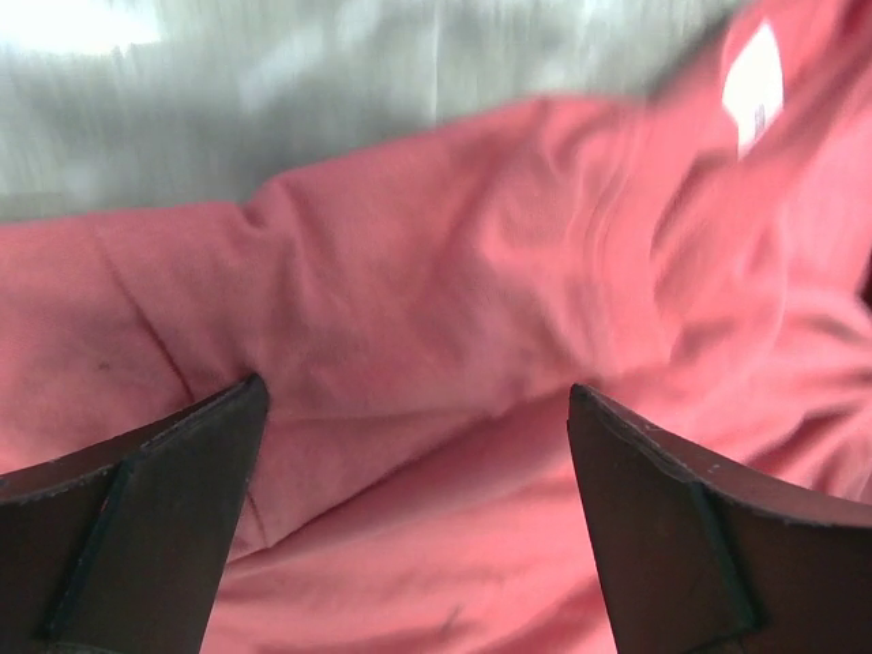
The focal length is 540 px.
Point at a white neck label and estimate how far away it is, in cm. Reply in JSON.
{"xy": [752, 82], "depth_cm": 18.9}
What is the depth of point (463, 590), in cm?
19.7
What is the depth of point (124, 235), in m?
0.124
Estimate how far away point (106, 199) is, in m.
0.121
